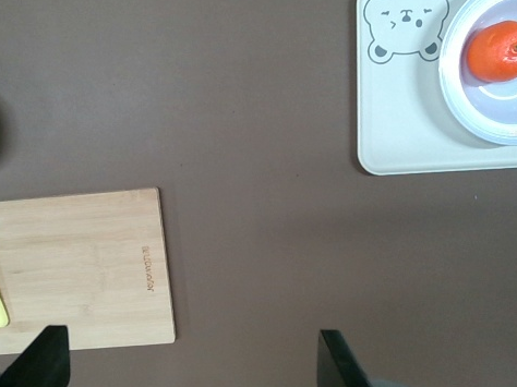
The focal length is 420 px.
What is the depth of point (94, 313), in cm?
63.7
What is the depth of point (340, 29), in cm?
57.8
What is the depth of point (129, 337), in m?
0.642
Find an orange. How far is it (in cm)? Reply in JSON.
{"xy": [502, 51], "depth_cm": 53.3}
